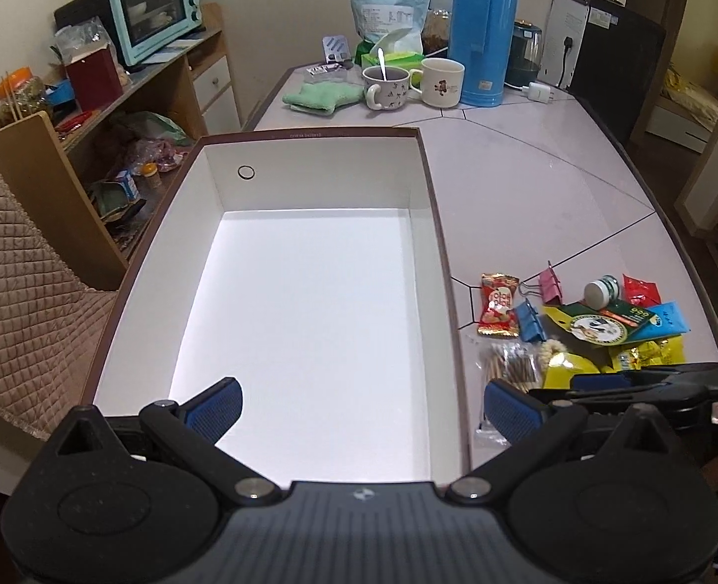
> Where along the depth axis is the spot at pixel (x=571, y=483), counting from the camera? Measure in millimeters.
53 millimeters
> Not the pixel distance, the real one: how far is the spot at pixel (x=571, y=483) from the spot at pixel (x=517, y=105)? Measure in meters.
0.809 meters
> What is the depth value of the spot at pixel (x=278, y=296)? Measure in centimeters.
37.4 centimeters
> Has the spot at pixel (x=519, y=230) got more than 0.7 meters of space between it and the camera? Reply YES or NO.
NO
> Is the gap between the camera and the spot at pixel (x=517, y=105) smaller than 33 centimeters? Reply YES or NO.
NO
